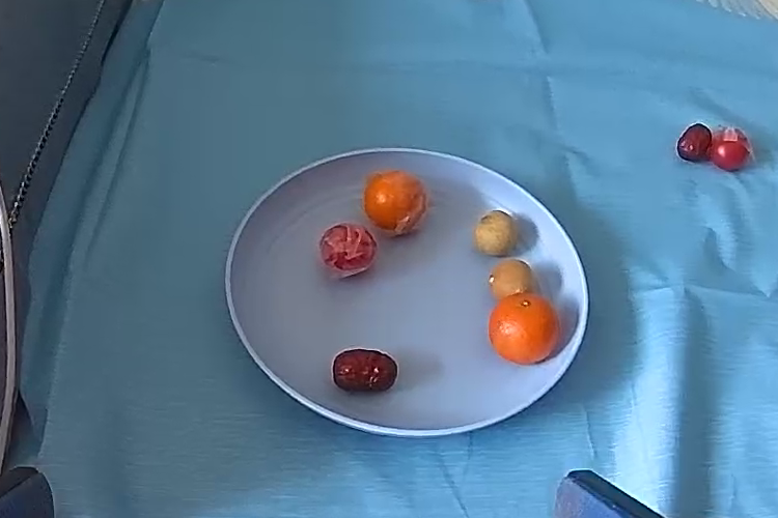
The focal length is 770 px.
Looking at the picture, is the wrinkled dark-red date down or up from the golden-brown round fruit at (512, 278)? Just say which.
Down.

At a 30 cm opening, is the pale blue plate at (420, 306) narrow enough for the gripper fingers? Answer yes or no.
Yes.

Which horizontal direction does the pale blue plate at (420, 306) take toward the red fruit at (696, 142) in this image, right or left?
Right.

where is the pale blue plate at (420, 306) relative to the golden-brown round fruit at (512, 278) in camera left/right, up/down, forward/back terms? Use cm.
Left 5.1 cm, then down 1.6 cm, then forward 1.2 cm.

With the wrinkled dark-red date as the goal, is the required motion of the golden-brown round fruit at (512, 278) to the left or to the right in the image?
Left.

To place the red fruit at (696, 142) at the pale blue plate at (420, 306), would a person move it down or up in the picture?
Down.

